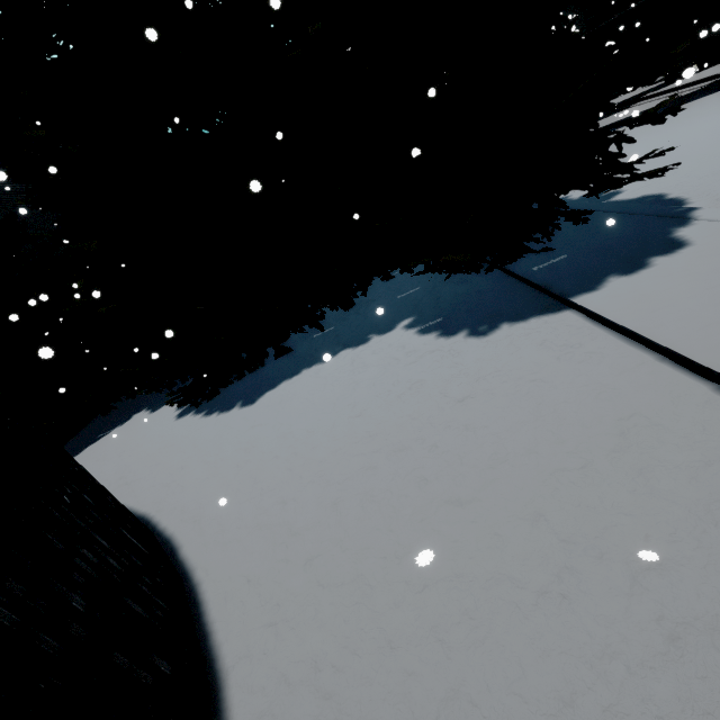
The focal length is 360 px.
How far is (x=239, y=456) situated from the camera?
621 cm

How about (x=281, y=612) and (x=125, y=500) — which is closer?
(x=281, y=612)

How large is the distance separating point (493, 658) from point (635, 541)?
4.23 ft

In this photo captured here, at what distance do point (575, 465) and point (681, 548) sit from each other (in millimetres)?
931

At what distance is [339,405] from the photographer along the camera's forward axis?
242 inches

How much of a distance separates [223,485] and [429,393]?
3.51 metres

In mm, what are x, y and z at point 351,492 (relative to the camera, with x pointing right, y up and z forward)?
(-100, -1566, 4266)

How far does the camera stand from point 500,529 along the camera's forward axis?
3084mm

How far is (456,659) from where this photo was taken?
2457 mm

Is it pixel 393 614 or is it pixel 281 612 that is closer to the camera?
pixel 393 614

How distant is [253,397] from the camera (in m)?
8.23

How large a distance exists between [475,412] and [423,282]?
19.6ft

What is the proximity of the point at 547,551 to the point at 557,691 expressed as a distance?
0.85 m

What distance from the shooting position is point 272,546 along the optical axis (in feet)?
13.4

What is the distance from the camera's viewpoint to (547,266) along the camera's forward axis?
267 inches

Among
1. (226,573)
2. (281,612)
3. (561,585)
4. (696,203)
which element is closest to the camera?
(561,585)

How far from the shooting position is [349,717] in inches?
96.8

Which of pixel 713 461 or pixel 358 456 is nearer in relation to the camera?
pixel 713 461

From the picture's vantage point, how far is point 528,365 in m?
4.80

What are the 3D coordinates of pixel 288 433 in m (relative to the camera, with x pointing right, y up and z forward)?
(-1.21, -1.25, 6.12)

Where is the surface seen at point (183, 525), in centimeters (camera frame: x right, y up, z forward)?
(-255, -240, 521)

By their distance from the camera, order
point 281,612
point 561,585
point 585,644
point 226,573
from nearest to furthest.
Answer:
point 585,644
point 561,585
point 281,612
point 226,573

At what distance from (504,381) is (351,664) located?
3.45 metres
